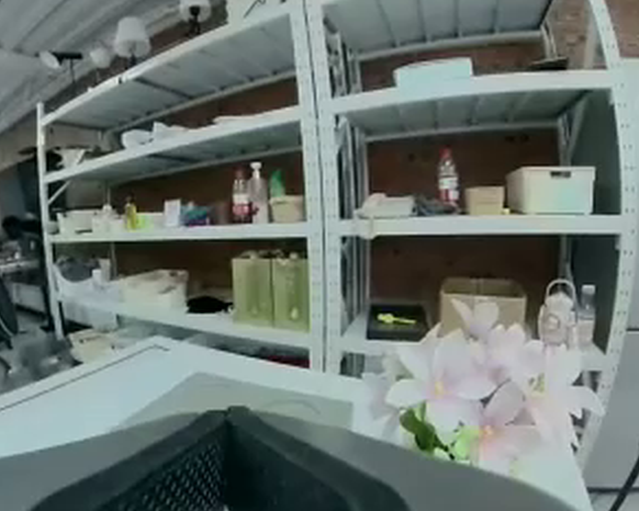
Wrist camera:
Q: Distance, the spot at pixel (378,93) to the spot at pixel (385,104)? Use metres. Answer in JSON.
A: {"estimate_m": 0.04}
Q: How far back from the lens is the spot at pixel (378,93)? Use metres. Answer in JSON.
A: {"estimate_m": 1.06}
Q: Identify the one closer to the camera: the spot at pixel (321,316) or the spot at pixel (174,235). Answer in JSON.
A: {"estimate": "spot at pixel (321,316)"}
Q: Has the spot at pixel (66,229) got more than 1m of space between it and the camera? Answer in JSON.
A: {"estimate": true}
Q: Checking: how far is the spot at pixel (370,321) from the spot at pixel (66,229)? Use metres. Answer in JSON.
A: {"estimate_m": 1.84}
Q: How far back from the lens is the spot at pixel (385,104)? Use metres. Answer in JSON.
A: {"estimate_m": 1.07}
Q: Please tell me the depth of the spot at pixel (326,316) as seen from the camera. Use metres. Answer in JSON.
A: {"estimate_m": 1.24}
Q: So how far is the spot at pixel (174,235) from the spot at pixel (321,316)? Use metres. Answer in JSON.
A: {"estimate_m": 0.77}
